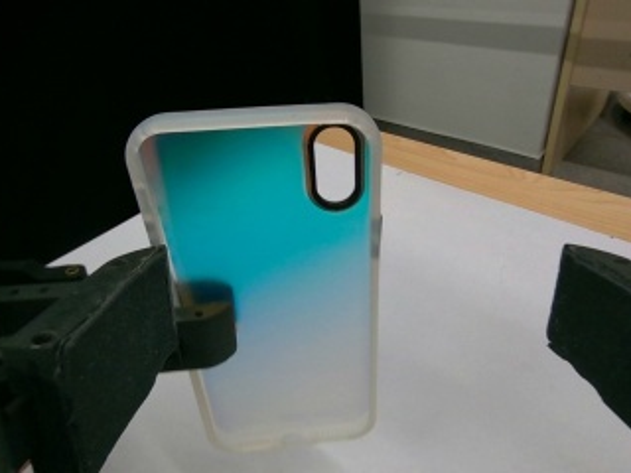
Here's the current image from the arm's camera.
Looking through the camera, the point at (324, 418) is about 0.19 meters away.
Measured from the camera, the closer of the case near (265, 286) and the point at (135, 284) is the point at (135, 284).
The point at (375, 46) has a depth from the camera of 1.63 meters.
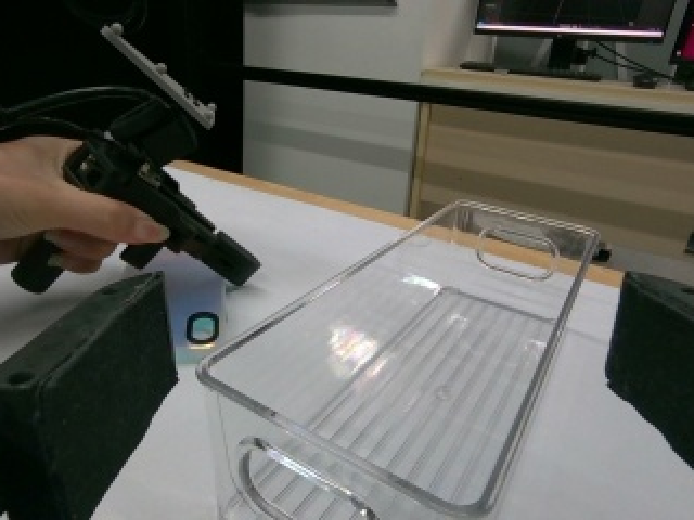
Looking through the camera, the point at (265, 167) is about 1.91 meters away.
Measured from the camera, the closer of the point at (300, 341) and the point at (512, 191) is the point at (300, 341).
The point at (369, 193) has a depth from the camera of 1.70 meters.
